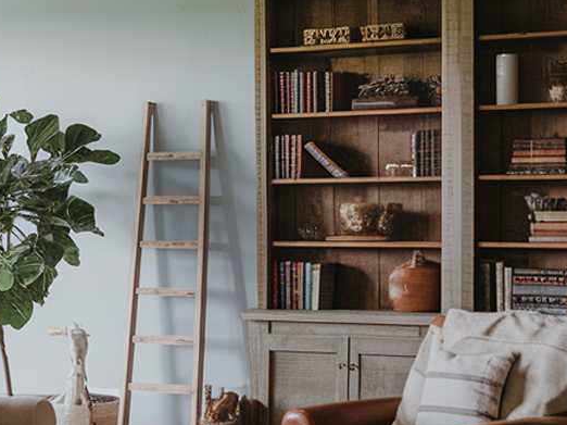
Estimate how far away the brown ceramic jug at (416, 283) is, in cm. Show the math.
Edges: (415, 252), (415, 313)
Actual span ≈ 28.0 cm
Span in the image = 313 - 252 = 61 px
Focal length ≈ 1210 px
Distance from the camera = focal length * actual span / span in the image = 1210 * 28.0 / 61 = 555.4 cm
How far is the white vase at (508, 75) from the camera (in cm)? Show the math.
Edges: (507, 52), (506, 106)
Actual span ≈ 24.4 cm
Span in the image = sqrt((507 - 506)^2 + (106 - 52)^2) = 54 px
Distance from the camera = focal length * actual span / span in the image = 1210 * 24.4 / 54 = 546.7 cm
